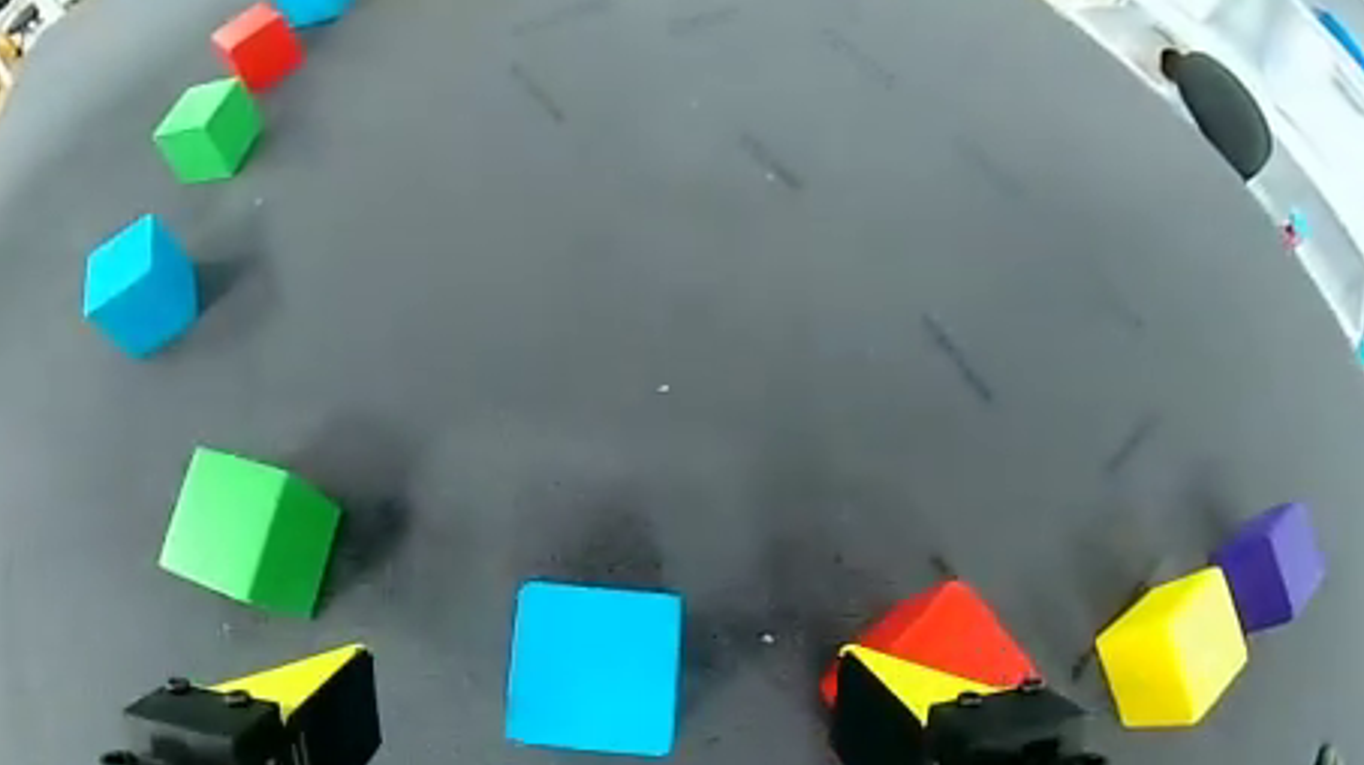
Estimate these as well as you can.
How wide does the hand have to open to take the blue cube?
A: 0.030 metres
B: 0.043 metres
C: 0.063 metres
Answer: A
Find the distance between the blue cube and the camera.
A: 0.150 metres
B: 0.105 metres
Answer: B
